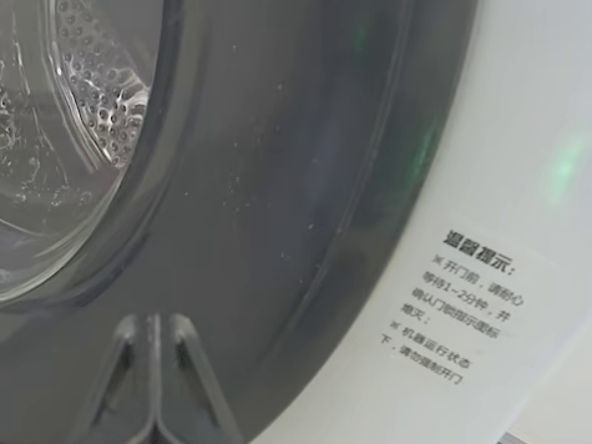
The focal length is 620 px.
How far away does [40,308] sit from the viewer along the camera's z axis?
0.748 ft

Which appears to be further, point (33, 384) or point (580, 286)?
point (33, 384)

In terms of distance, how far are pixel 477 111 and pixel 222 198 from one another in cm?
7.5

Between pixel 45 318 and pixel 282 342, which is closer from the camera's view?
pixel 282 342

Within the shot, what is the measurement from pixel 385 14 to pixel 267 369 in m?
0.104

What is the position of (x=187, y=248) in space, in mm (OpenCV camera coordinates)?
(-33, 8, 195)

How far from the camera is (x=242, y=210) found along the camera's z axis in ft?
0.616

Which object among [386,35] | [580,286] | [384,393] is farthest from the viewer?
[384,393]

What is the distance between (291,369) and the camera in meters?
0.198

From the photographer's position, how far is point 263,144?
18.3 centimetres

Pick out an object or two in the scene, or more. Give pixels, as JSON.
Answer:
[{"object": "door", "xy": [318, 140]}]

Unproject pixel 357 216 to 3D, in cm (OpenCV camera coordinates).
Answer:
(1.6, -0.1, 18.6)

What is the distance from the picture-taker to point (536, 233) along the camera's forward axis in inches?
7.80

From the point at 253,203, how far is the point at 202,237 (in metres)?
0.019

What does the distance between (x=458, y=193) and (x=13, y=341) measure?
0.171m

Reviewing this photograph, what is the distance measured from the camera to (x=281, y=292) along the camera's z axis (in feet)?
0.624

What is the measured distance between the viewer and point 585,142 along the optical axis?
0.190m

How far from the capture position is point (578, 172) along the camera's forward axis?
192 millimetres
